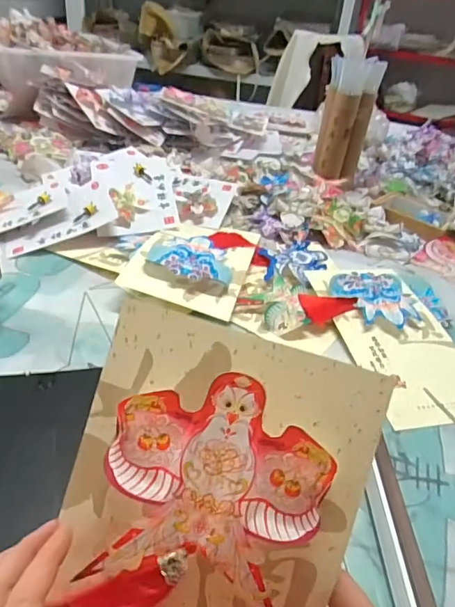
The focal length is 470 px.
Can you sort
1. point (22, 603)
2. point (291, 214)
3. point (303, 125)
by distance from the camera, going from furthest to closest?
point (303, 125) → point (291, 214) → point (22, 603)

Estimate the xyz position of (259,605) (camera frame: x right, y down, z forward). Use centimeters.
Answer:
(1.9, 17.4, 27.2)

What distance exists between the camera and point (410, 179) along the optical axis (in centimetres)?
133.3

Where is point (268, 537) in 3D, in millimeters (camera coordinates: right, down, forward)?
(23, 131, 266)

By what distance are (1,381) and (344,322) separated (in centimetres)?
47.8

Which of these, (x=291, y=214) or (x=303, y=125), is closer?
(x=291, y=214)

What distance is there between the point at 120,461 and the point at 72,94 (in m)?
1.123

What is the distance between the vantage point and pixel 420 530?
1.545ft

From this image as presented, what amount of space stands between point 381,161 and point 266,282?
79.3 cm

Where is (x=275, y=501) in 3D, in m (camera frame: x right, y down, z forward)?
(0.028, 0.115, 0.275)

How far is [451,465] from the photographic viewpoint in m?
0.541

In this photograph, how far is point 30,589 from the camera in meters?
0.243

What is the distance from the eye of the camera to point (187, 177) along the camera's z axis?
3.449ft

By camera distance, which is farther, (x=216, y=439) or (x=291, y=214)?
(x=291, y=214)

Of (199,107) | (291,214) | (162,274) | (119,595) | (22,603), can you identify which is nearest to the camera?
(22,603)

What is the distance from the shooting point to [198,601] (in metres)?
0.285

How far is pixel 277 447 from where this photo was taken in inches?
10.51

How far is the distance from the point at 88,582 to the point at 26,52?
1.621 m

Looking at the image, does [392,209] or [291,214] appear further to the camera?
[392,209]

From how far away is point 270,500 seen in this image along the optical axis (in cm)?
27.4

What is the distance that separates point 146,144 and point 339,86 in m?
0.497

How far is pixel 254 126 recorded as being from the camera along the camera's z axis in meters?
1.416

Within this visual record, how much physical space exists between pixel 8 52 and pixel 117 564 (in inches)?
64.54
